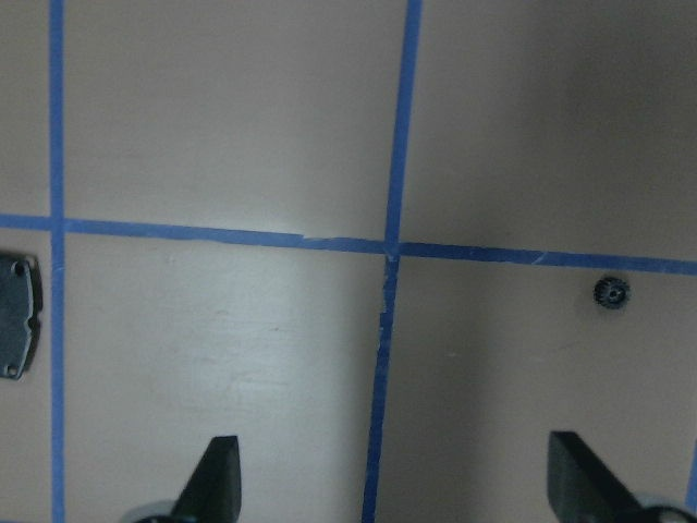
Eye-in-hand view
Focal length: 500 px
Q: how far do I still have to push forward to be even with the small black bearing gear
Answer in a sentence.
A: I'd say 8 inches.
Q: how to center the jaws on the small black bearing gear? left or right, up or down, how much
Answer in a sentence.
A: The move is 7 inches to the right and 1 inch up.
